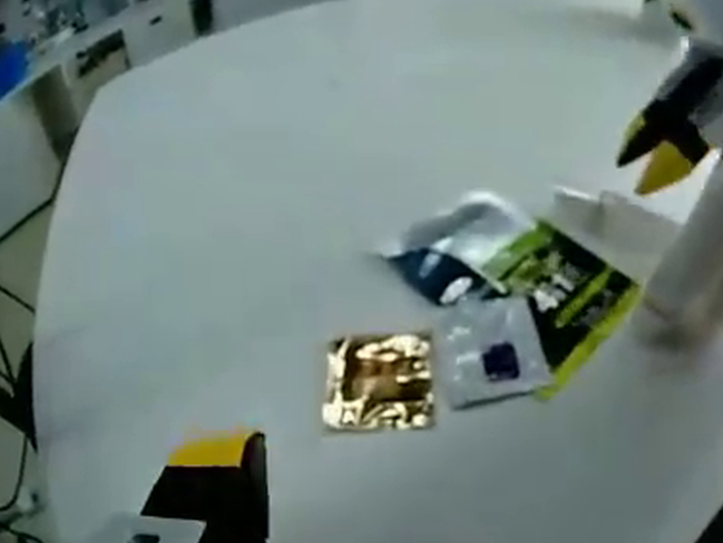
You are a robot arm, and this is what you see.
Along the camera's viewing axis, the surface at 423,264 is 28.1 cm out.
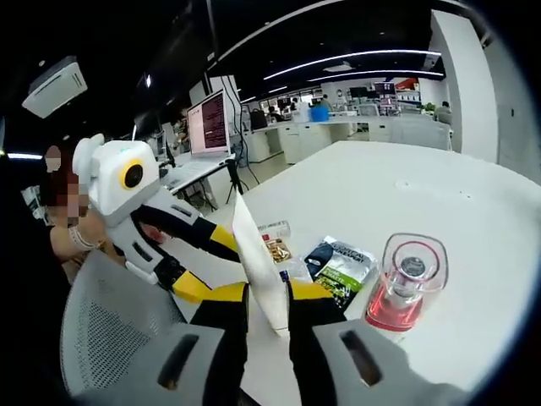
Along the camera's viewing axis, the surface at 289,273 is 26.7 cm out.
